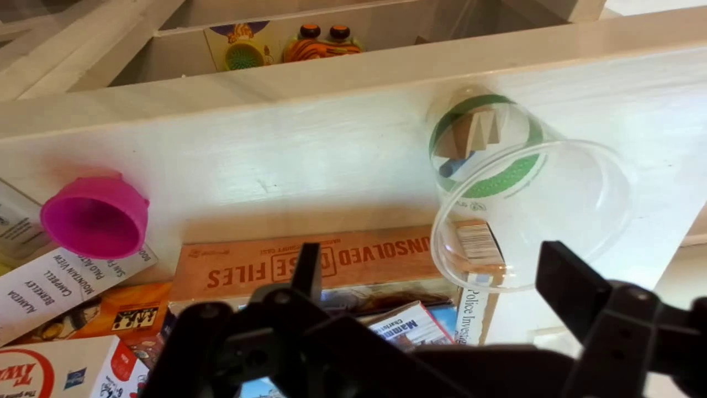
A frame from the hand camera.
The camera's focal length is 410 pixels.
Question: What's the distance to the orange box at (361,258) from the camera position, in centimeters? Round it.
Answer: Depth: 31 cm.

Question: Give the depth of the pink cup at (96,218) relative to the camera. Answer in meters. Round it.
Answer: It's roughly 0.29 m from the lens.

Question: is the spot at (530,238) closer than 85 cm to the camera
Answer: yes

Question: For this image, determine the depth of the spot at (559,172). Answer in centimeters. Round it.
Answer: The spot at (559,172) sits about 31 cm away.

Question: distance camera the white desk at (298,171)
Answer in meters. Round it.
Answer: Close to 0.29 m.

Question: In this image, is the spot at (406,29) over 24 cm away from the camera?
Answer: yes

